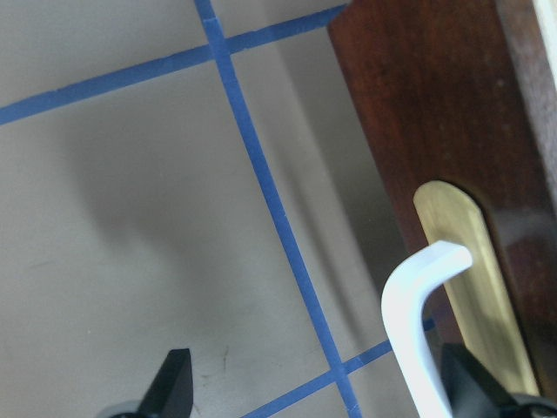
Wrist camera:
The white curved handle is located 0.062m from the end effector's fingertips.
